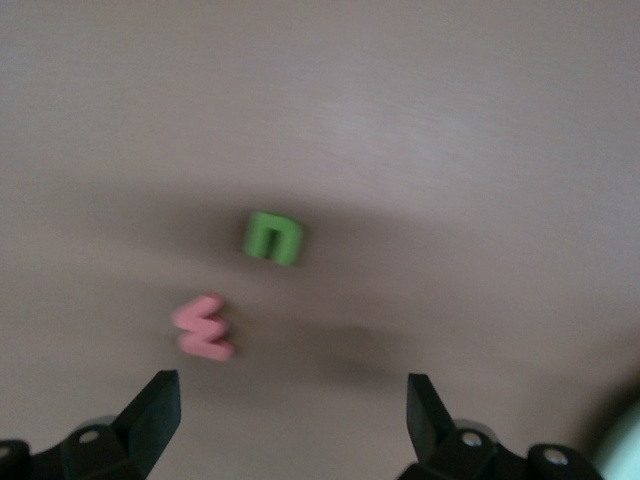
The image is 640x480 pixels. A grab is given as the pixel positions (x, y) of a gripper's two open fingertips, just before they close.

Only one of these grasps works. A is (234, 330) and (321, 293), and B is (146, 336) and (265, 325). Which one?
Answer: B

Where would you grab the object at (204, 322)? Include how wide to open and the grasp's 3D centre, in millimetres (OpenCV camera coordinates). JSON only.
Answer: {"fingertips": [[164, 334], [244, 320]], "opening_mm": 46, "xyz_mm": [-65, 47, 211]}

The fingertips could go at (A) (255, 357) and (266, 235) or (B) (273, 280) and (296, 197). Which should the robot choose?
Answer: B

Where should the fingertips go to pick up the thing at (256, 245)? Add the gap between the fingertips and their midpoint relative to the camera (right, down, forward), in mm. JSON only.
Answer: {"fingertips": [[234, 225], [317, 248]], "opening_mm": 45, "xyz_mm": [-24, -2, 202]}

